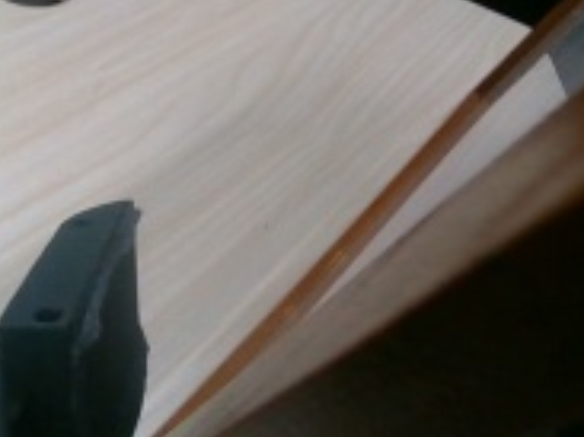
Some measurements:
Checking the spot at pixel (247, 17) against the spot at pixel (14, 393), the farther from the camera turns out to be the spot at pixel (247, 17).
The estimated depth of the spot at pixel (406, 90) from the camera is 43 cm.
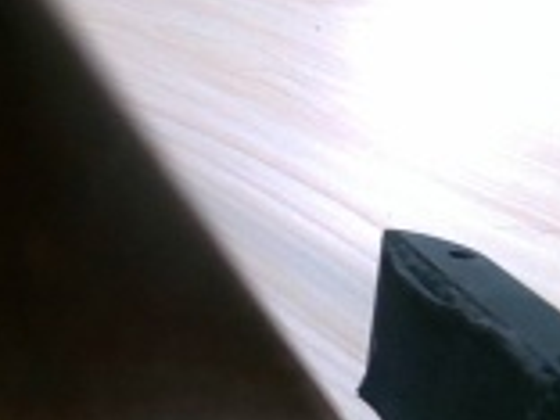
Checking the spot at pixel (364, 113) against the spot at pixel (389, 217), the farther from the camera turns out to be the spot at pixel (364, 113).
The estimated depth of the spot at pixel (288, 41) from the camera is 42 cm.
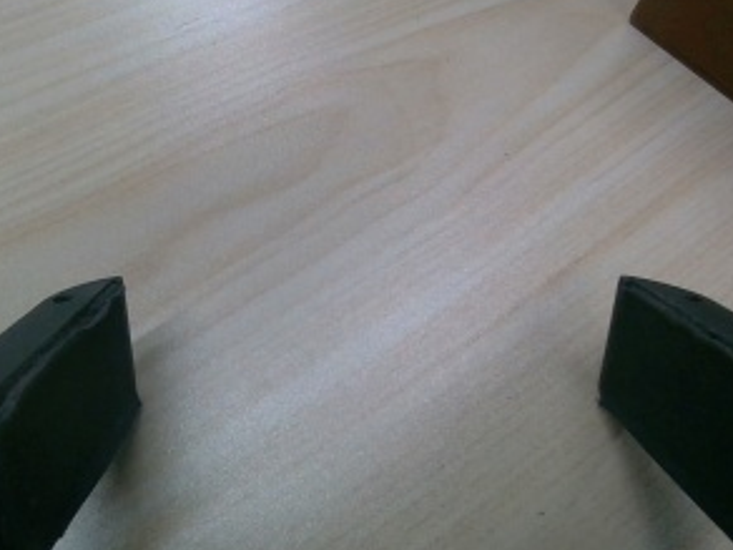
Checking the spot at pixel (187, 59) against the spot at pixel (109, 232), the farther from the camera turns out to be the spot at pixel (187, 59).
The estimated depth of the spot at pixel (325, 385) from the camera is 10 cm.
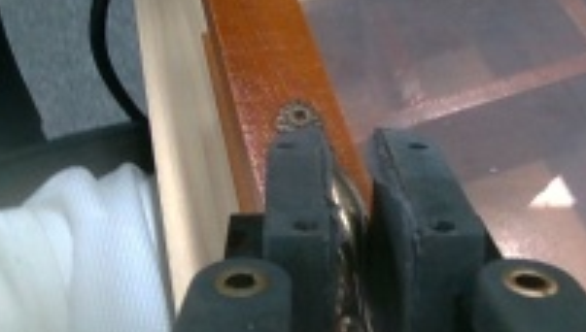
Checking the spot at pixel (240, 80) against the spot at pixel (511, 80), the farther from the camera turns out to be the spot at pixel (511, 80).
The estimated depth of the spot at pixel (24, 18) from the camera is 153 cm.
